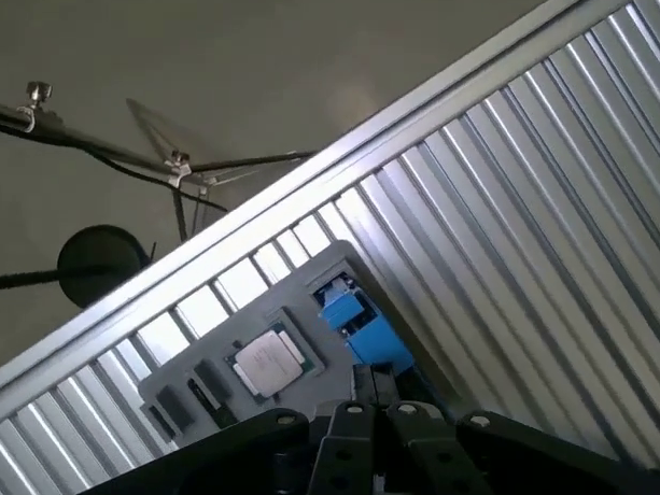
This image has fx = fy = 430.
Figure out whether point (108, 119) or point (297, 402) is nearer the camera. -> Going with point (297, 402).
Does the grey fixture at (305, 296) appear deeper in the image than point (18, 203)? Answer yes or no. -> no
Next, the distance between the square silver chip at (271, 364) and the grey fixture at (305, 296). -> roughly 5.8 cm
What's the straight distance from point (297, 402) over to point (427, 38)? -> roughly 113.3 cm
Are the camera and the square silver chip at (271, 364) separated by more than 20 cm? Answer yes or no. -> yes
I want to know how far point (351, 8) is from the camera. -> 118.4 cm, roughly.
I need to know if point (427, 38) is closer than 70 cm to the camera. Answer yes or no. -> no
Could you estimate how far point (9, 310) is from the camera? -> Point (9, 310) sits about 113.4 cm away.
